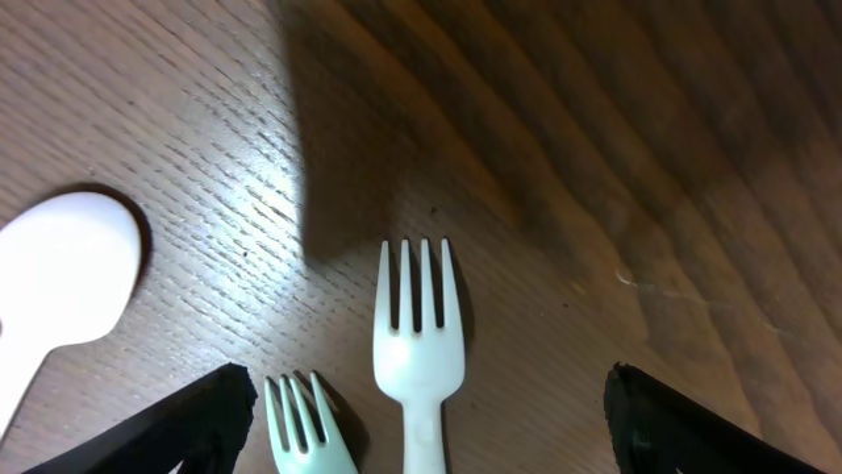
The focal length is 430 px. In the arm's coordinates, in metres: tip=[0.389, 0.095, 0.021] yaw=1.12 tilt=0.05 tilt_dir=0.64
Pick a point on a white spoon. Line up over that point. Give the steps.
White spoon: pixel (71, 241)
Going straight down, the gripper lands at: (417, 316)
Gap right in the image ≈ -0.088 m
Gap up in the image ≈ 0.022 m
Image right, in the arm's axes = (cos(yaw), sin(yaw)) = (cos(1.12), sin(1.12)) = (0.436, 0.900)
Image up, in the arm's axes = (-sin(yaw), cos(yaw)) = (-0.900, 0.436)
Move = gap right × image right + gap up × image up = -0.088 × (0.436, 0.900) + 0.022 × (-0.900, 0.436) = (-0.058, -0.070) m
New position = tip + move = (0.389, 0.095) + (-0.058, -0.070) = (0.331, 0.025) m
Length of the move = √((-0.058)² + (-0.070)²) = 0.091 m
Lined up before the move (within 0.02 m)? 0.091 ≥ 0.02, so no
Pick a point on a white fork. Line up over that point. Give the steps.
White fork: pixel (419, 357)
Going straight down, the gripper lands at: (417, 316)
Gap right in the image ≈ 0.001 m
Gap up in the image ≈ -0.013 m
Image right, in the arm's axes = (cos(yaw), sin(yaw)) = (cos(1.12), sin(1.12)) = (0.436, 0.900)
Image up, in the arm's axes = (-sin(yaw), cos(yaw)) = (-0.900, 0.436)
Move = gap right × image right + gap up × image up = 0.001 × (0.436, 0.900) + (-0.013) × (-0.900, 0.436) = (0.012, -0.005) m
New position = tip + move = (0.389, 0.095) + (0.012, -0.005) = (0.401, 0.090) m
Length of the move = √(0.012² + (-0.005)²) = 0.013 m
Lined up before the move (within 0.02 m)? 0.013 < 0.02, so yes
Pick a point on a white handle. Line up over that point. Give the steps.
White handle: pixel (422, 414)
Going straight down, the gripper lands at: (417, 316)
Gap right in the image ≈ 0.002 m
Gap up in the image ≈ -0.040 m
Image right, in the arm's axes = (cos(yaw), sin(yaw)) = (cos(1.12), sin(1.12)) = (0.436, 0.900)
Image up, in the arm's axes = (-sin(yaw), cos(yaw)) = (-0.900, 0.436)
Move = gap right × image right + gap up × image up = 0.002 × (0.436, 0.900) + (-0.040) × (-0.900, 0.436) = (0.037, -0.016) m
New position = tip + move = (0.389, 0.095) + (0.037, -0.016) = (0.426, 0.079) m
Length of the move = √(0.037² + (-0.016)²) = 0.040 m
Lined up before the move (within 0.02 m)? 0.040 ≥ 0.02, so no
